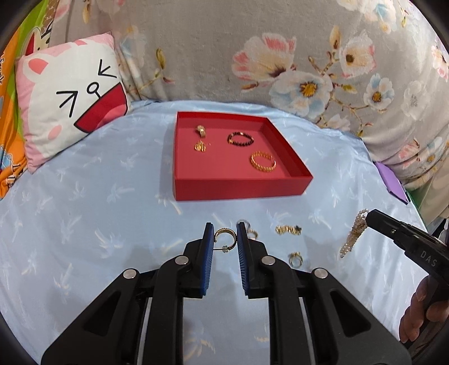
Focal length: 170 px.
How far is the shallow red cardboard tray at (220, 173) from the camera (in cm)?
35.0
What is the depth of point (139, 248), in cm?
19.0
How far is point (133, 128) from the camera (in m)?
0.381
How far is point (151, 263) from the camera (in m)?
0.181
